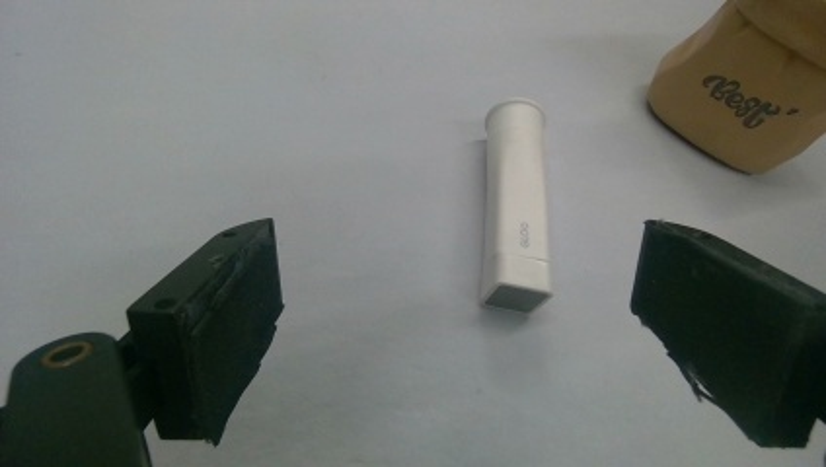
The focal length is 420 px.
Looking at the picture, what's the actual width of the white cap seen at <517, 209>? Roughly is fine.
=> About 1 inch
